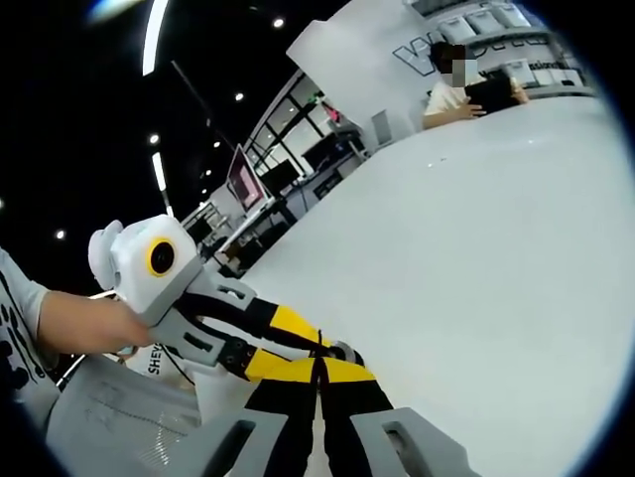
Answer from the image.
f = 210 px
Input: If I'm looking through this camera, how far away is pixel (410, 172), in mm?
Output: 397 millimeters
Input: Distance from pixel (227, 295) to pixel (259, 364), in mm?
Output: 61 millimeters
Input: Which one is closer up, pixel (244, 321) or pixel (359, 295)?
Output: Pixel (244, 321)
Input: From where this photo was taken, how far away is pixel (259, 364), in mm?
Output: 119 millimeters
